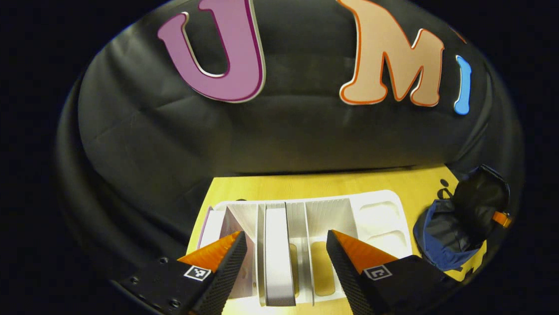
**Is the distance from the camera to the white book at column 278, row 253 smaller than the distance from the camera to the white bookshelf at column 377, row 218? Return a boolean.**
true

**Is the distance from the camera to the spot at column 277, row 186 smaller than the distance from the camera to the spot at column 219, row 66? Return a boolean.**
false

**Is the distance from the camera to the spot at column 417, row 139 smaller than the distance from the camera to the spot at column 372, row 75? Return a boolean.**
false

